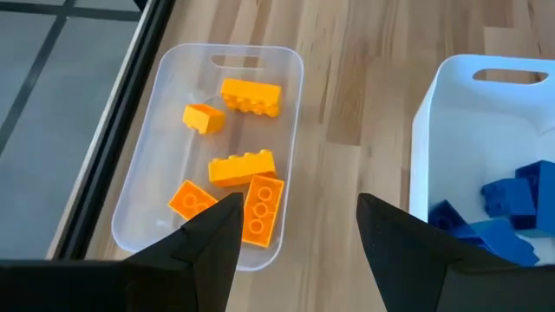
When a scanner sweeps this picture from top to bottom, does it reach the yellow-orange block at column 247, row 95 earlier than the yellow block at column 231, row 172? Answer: Yes.
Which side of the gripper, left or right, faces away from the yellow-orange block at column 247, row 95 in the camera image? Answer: Right.
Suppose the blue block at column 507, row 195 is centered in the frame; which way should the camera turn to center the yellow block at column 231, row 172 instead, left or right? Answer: Left.
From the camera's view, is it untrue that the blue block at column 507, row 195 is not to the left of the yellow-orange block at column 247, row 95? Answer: No.
